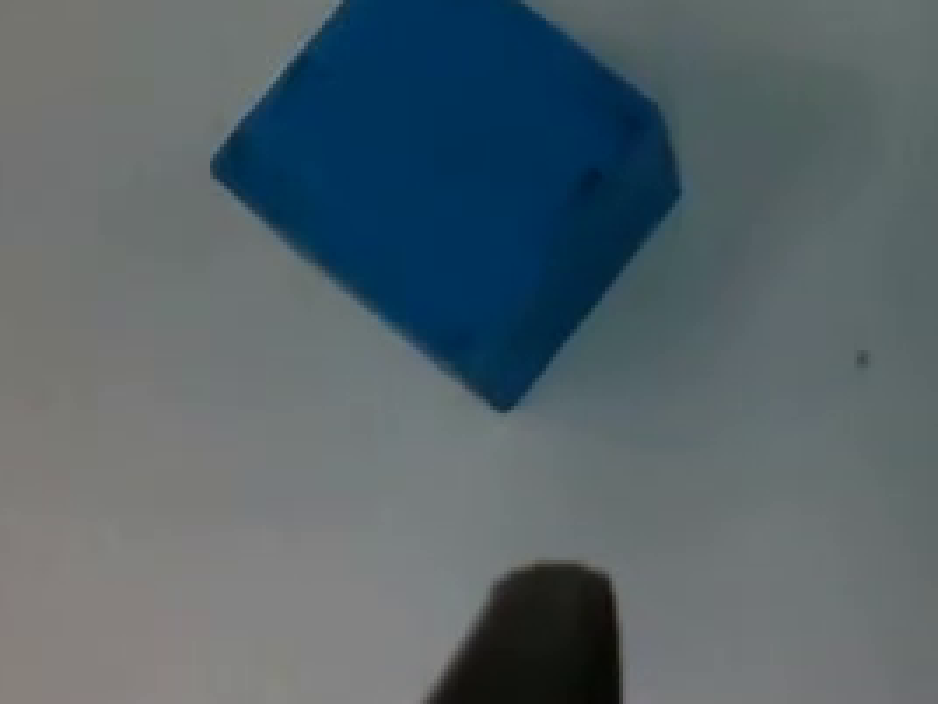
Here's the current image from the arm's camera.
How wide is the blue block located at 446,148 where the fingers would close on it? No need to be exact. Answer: approximately 0.06 metres
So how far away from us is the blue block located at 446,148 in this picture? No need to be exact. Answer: approximately 0.32 metres
